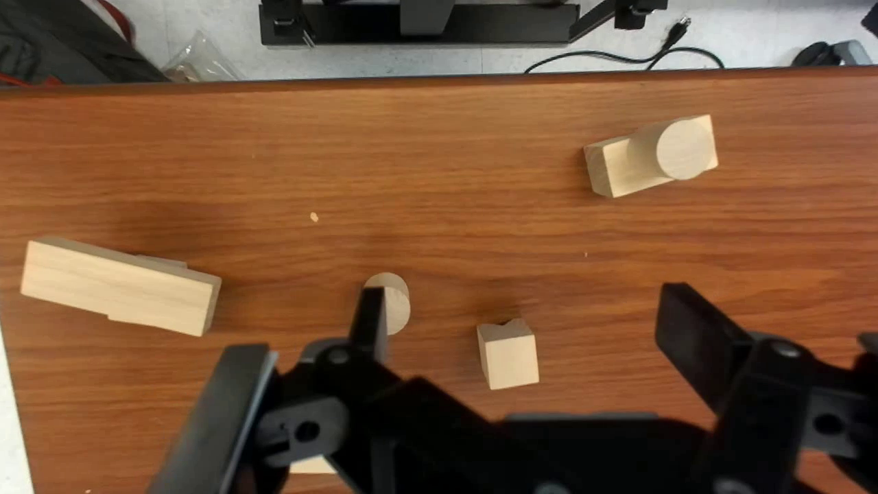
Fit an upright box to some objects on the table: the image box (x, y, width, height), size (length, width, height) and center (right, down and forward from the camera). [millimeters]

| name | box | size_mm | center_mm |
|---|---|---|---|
| wooden cube block | [477, 318, 62, 72] | [32, 32, 32] | [42, 66, 317] |

